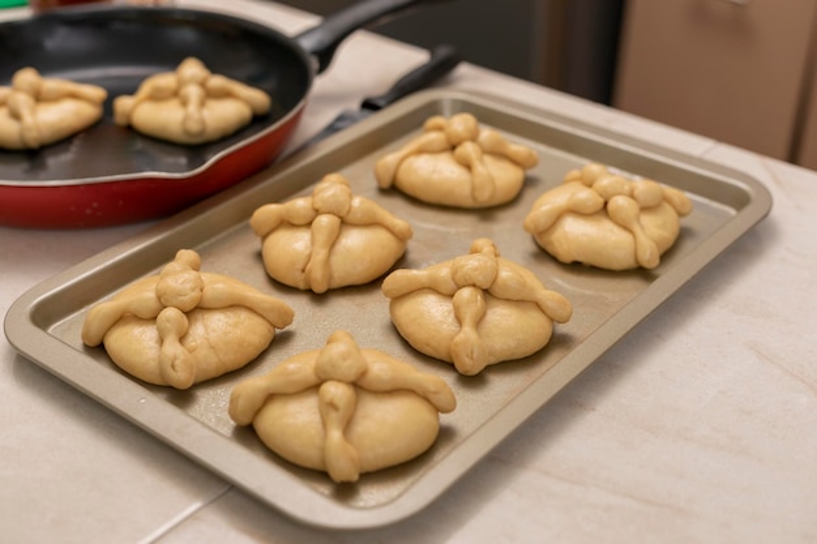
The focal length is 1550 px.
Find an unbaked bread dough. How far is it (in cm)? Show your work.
Pixel: (342, 408)
Opposite edges: (230, 406), (449, 411)
Size in the image = sqrt((449 - 230)^2 + (411 - 406)^2) = 219 px
True size: about 10.1 cm
Depth = focal length * true size / size in the image = 1550 * 10.1 / 219 = 71.5 cm
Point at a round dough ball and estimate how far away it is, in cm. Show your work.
Pixel: (364, 431)
Opposite edges: (255, 428), (439, 428)
Size in the image = 439 - 255 = 184 px
True size: about 8.4 cm
Depth = focal length * true size / size in the image = 1550 * 8.4 / 184 = 70.8 cm
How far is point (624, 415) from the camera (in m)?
0.753
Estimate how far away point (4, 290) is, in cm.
85.6
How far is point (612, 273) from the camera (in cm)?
86.3
